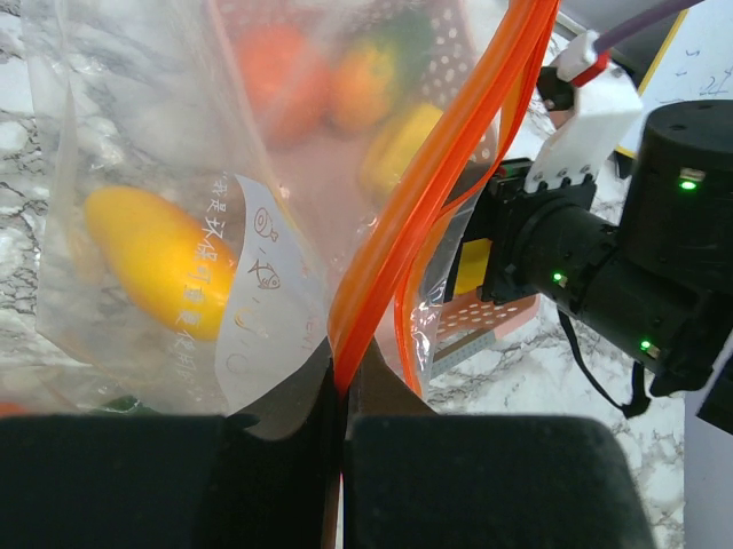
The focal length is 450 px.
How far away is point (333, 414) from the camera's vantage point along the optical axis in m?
0.079

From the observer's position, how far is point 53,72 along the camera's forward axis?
0.942ft

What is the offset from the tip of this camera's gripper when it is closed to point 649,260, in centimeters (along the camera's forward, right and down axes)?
(5.1, 13.3, -2.8)

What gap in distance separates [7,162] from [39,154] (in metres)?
0.017

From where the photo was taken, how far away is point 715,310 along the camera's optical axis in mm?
199

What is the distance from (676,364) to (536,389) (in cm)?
31.2

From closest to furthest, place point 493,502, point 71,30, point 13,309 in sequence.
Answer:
point 493,502 < point 13,309 < point 71,30

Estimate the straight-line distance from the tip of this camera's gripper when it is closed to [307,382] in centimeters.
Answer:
5.5

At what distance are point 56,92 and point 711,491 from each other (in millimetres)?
933

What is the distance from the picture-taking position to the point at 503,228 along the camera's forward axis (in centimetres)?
27.2

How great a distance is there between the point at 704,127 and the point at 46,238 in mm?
356

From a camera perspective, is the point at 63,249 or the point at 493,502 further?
the point at 63,249

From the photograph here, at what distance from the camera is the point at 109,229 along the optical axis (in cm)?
28.1

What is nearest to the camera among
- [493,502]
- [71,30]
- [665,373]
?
[493,502]

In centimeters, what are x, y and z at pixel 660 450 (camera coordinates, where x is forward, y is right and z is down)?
(64.5, 42.1, 24.7)

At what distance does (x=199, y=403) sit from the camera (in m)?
0.301

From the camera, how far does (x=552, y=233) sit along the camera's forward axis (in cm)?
26.5

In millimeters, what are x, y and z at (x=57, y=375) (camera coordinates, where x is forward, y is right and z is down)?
(282, -199, 60)

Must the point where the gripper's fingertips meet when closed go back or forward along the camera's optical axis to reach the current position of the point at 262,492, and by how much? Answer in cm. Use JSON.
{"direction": "back", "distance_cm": 10.5}

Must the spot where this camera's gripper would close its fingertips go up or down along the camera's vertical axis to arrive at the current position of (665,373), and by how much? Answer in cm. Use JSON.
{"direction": "down", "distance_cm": 2.8}

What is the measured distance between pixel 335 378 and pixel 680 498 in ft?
2.639

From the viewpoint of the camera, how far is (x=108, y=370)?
0.943 ft

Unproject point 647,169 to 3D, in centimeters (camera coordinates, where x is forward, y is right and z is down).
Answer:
(18.5, 11.5, -4.6)

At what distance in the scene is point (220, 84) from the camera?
324mm

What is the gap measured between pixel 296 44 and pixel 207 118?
0.296ft

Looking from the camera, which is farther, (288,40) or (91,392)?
(288,40)

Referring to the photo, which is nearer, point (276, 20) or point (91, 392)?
point (91, 392)
